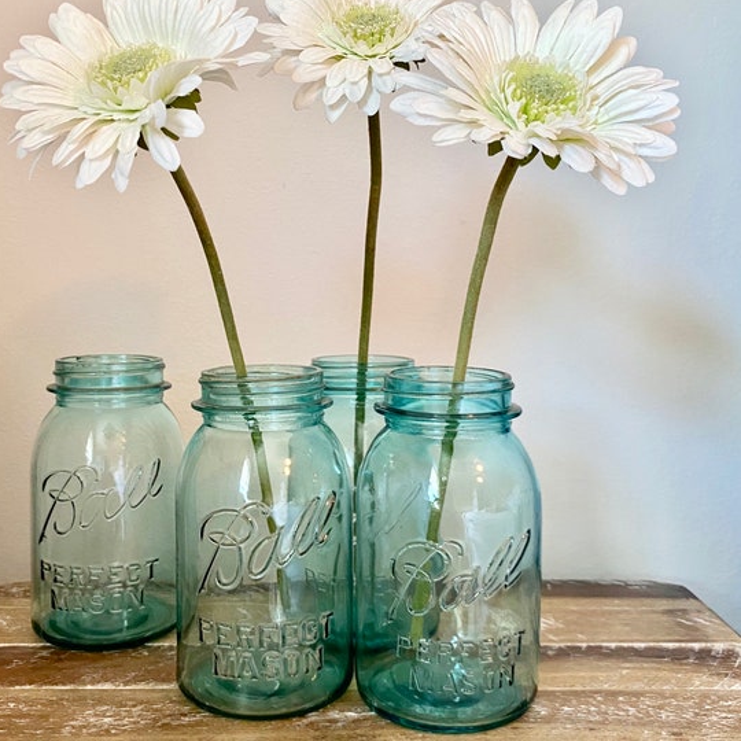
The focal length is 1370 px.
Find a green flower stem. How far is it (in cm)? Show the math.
Pixel: (464, 354)
Edge pixels: (410, 634), (505, 161)
Span in pixels = sqrt((505 - 410)**2 + (634 - 161)**2) = 482 px
True span ~ 24.4 cm
Depth = focal length * true span / span in pixels = 1370 * 24.4 / 482 = 69.4 cm
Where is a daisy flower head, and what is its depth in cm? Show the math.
Pixel: (546, 91)
Edge pixels: (428, 58), (673, 124)
Span in pixels = sqrt((673 - 428)**2 + (124 - 58)**2) = 254 px
True span ~ 12.3 cm
Depth = focal length * true span / span in pixels = 1370 * 12.3 / 254 = 66.3 cm
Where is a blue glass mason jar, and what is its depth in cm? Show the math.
Pixel: (449, 556)
Edge pixels: (446, 369), (449, 732)
Span in pixels = sqrt((449 - 446)**2 + (732 - 369)**2) = 363 px
True span ~ 18.5 cm
Depth = focal length * true span / span in pixels = 1370 * 18.5 / 363 = 69.8 cm
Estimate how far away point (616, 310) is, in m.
0.923
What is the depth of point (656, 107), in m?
0.662
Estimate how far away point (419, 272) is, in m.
0.924
